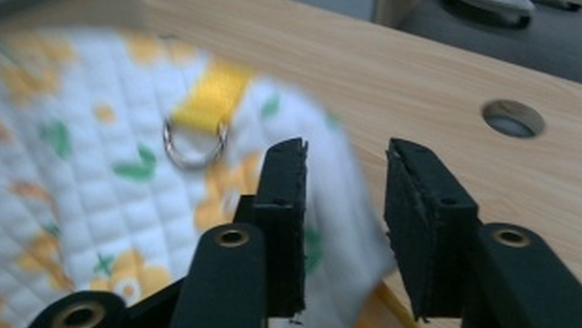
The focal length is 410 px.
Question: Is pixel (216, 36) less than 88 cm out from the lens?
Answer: Yes.

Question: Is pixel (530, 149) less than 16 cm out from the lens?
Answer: No.

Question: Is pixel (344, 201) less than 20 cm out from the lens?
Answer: Yes.

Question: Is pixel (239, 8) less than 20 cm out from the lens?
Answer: No.

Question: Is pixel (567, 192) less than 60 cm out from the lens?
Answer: Yes.

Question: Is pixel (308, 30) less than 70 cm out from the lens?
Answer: Yes.

